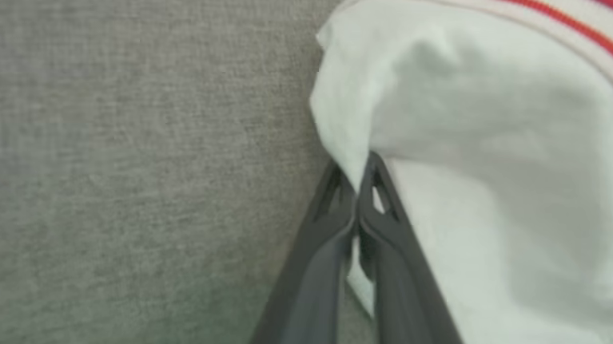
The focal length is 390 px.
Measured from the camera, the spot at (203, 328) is 93 millimeters away.
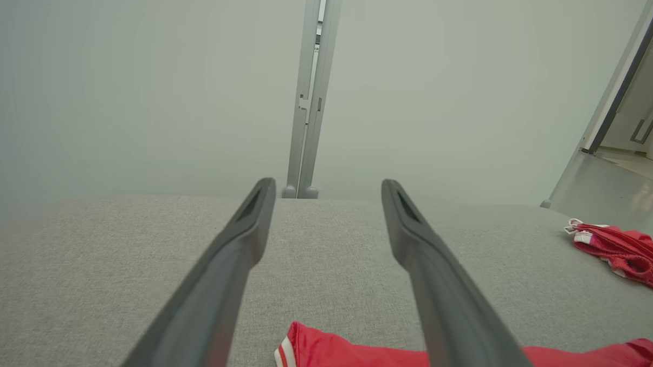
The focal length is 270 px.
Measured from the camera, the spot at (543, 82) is 792 millimeters away.
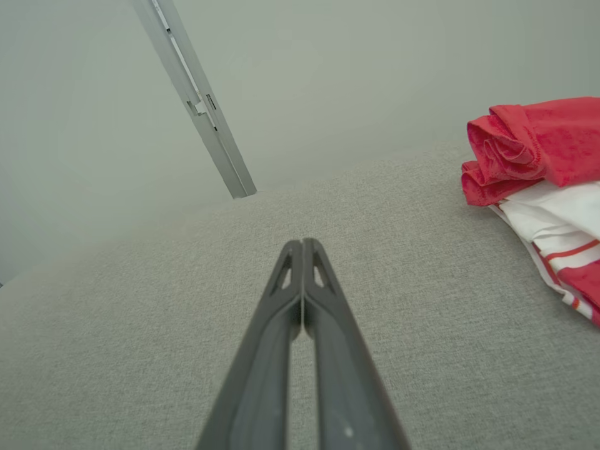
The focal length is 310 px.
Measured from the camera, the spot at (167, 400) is 228 millimeters away.
